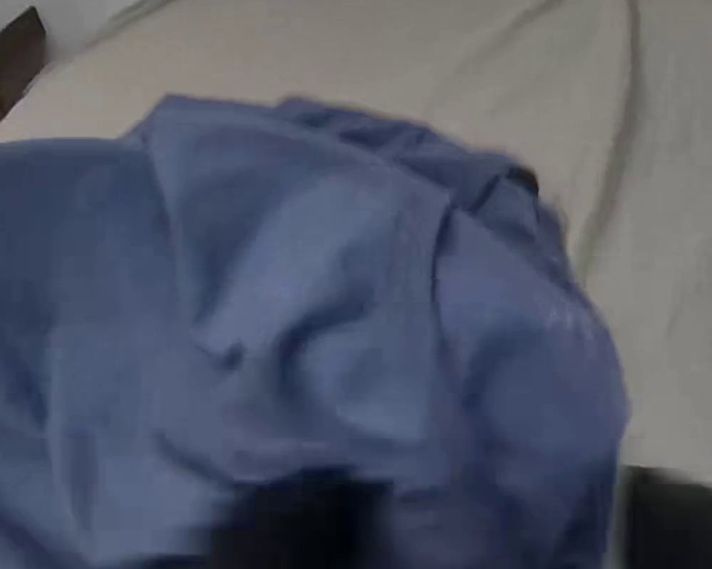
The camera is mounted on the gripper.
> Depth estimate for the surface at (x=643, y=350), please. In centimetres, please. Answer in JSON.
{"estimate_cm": 12.0}
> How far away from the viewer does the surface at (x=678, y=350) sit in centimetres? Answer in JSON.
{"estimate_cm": 11.5}
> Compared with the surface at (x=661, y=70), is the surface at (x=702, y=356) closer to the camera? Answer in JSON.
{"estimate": true}
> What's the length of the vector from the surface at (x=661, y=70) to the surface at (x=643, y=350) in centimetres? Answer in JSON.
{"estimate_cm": 24.7}
